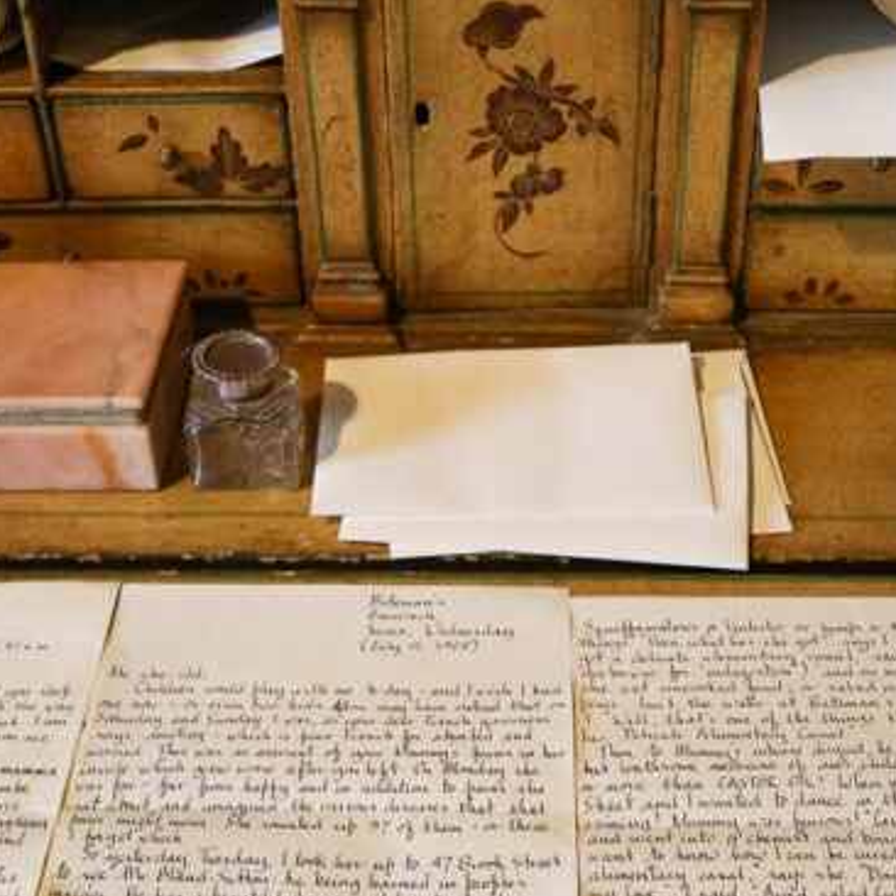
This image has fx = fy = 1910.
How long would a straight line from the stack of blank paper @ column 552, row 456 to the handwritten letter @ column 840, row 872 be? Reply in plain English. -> A straight line from the stack of blank paper @ column 552, row 456 to the handwritten letter @ column 840, row 872 would be 0.251 m long.
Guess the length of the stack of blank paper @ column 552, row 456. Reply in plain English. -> Measured along its longest side, the stack of blank paper @ column 552, row 456 is about 0.209 m.
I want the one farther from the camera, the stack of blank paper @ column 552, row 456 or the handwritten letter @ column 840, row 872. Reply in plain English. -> Out of the stack of blank paper @ column 552, row 456 and the handwritten letter @ column 840, row 872, the one further from the camera is the stack of blank paper.
